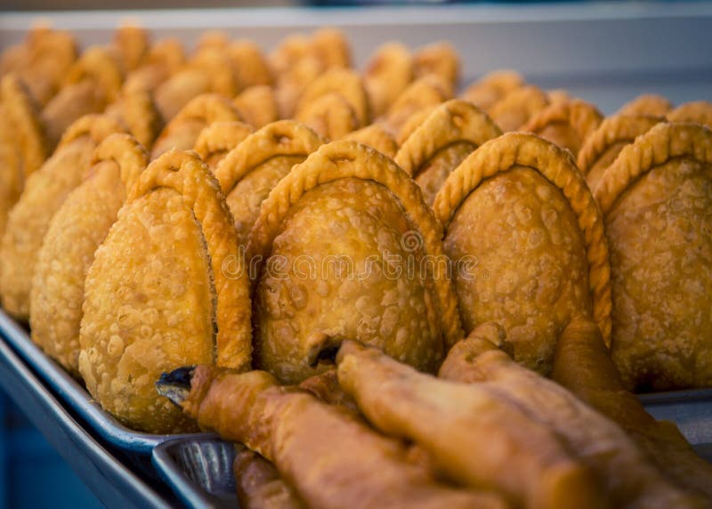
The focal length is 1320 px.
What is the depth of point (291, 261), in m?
0.597
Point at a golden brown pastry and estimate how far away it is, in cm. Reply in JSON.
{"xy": [162, 294], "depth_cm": 58.8}
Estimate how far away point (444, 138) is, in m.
0.696
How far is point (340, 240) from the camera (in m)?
0.593
